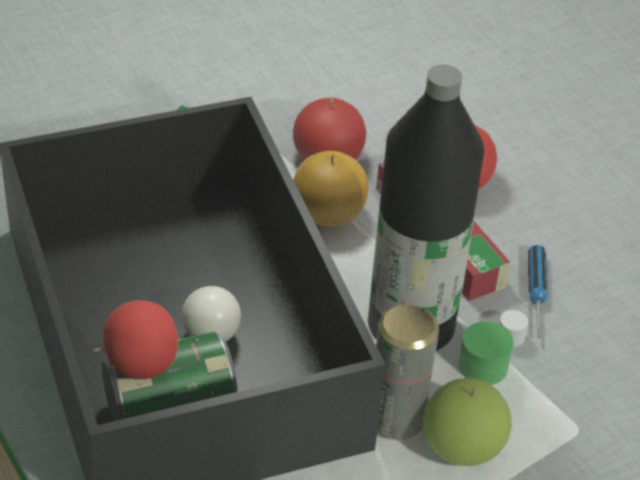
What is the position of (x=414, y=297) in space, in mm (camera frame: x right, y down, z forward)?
(88, 54, 1442)

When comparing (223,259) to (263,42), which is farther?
(263,42)

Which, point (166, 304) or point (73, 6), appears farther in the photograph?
point (73, 6)

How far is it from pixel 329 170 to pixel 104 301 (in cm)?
26.4

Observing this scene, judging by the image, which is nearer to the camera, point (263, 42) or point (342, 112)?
point (342, 112)

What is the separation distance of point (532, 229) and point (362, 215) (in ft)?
0.59

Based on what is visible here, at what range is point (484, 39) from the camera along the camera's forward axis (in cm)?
187.0

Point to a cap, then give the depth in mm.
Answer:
[515,325], 1501 mm

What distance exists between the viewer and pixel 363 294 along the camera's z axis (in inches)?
61.16

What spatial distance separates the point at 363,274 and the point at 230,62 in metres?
0.37

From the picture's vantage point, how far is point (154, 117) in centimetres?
154.9

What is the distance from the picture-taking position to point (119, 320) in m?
1.32

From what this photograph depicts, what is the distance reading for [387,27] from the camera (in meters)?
1.88

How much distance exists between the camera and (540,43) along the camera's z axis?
1869 mm

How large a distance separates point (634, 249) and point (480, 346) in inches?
10.11

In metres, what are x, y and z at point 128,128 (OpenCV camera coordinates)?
(-0.192, -0.112, 1.543)

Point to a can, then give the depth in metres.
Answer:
[405, 368], 1.348 metres

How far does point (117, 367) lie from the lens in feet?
4.36

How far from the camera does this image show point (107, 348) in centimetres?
133.0
